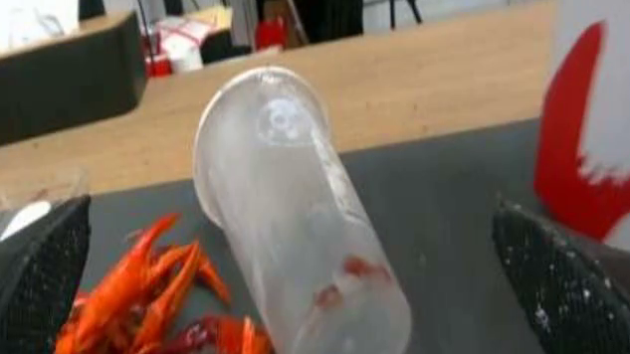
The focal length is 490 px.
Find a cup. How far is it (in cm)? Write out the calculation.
Location: (271, 180)
Edges: (239, 264), (363, 211)
Span in pixels = sqrt((363 - 239)**2 + (264 - 211)**2) = 135 px
True span ~ 6.4 cm
Distance = focal length * true span / span in pixels = 490 * 6.4 / 135 = 23.2 cm
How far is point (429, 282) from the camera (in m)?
0.272
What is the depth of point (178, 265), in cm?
25.6
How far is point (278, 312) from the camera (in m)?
0.211
